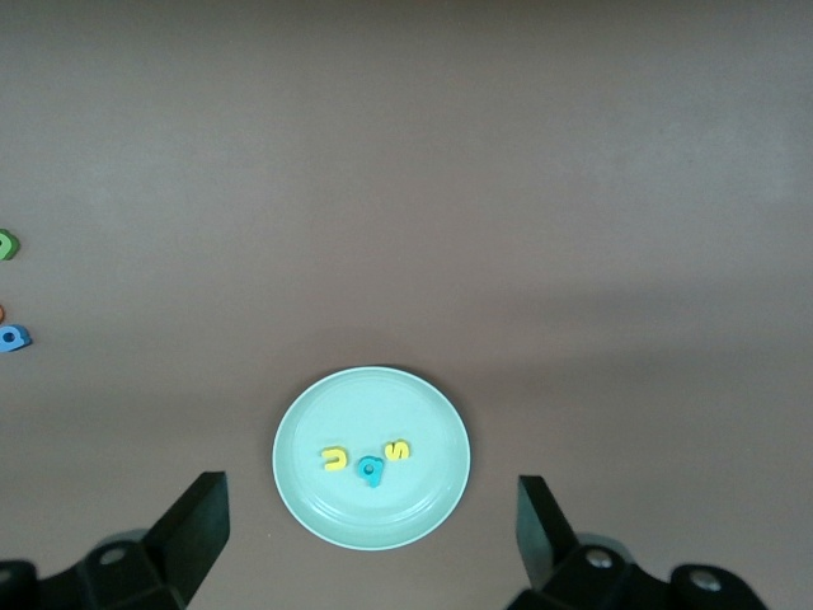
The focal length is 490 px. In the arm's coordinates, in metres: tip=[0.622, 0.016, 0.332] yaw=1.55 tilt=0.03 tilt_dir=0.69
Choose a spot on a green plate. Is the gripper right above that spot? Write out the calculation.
Green plate: pixel (318, 507)
Going straight down, the gripper lands at: (390, 322)
Offset right in the image ≈ -0.079 m
Offset up in the image ≈ -0.197 m
Image right, in the arm's axes = (cos(yaw), sin(yaw)) = (cos(1.55), sin(1.55)) = (0.021, 1.000)
Image up, in the arm's axes = (-sin(yaw), cos(yaw)) = (-1.000, 0.021)
Move = offset right * image right + offset up * image up = -0.079 * (0.021, 1.000) + (-0.197) * (-1.000, 0.021) = (0.195, -0.083) m
New position = tip + move = (0.622, 0.016) + (0.195, -0.083) = (0.817, -0.067) m
Distance to move = sqrt(0.195^2 + (-0.083)^2) = 0.212 m
Lined up (within 0.02 m)? 0.212 >= 0.02, so no
